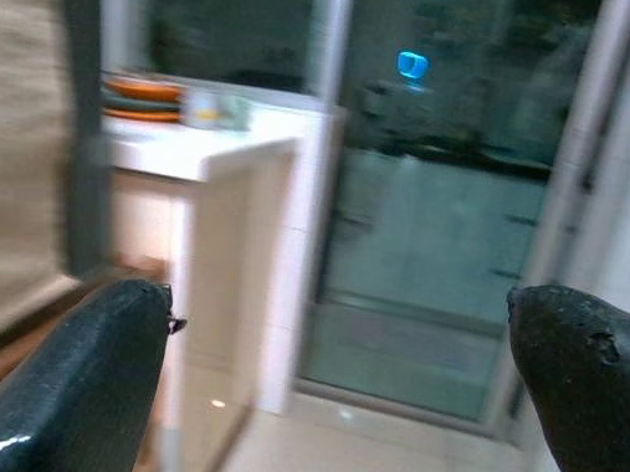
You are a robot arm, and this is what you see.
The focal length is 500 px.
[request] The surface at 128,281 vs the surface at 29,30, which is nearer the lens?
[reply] the surface at 128,281
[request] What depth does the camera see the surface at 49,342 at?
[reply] 6.9 centimeters
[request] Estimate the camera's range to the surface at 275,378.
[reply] 132.6 centimeters
